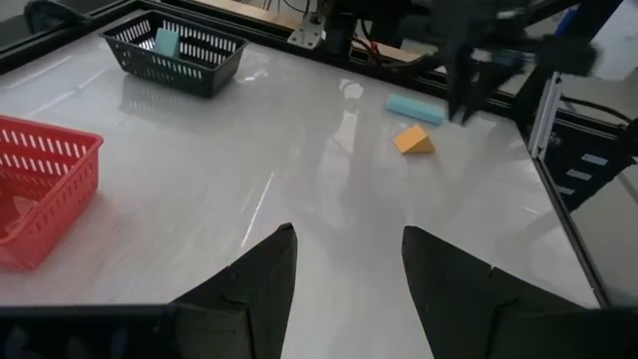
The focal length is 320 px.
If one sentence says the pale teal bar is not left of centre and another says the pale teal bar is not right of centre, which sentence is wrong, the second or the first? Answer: the second
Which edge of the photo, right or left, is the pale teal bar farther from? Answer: left
